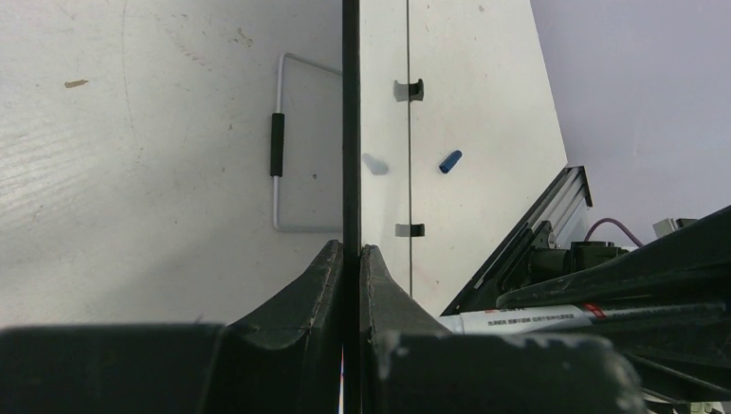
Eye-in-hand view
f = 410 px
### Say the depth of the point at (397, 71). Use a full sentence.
Seen from the camera, the point at (397, 71) lies at a depth of 45.3 cm.

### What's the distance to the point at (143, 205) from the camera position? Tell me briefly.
The camera depth at the point at (143, 205) is 27.2 cm.

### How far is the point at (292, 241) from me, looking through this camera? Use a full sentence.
From the look of it, the point at (292, 241) is 35.0 cm from the camera.

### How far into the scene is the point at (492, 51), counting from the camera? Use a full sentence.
From the lens, the point at (492, 51) is about 60.6 cm away.

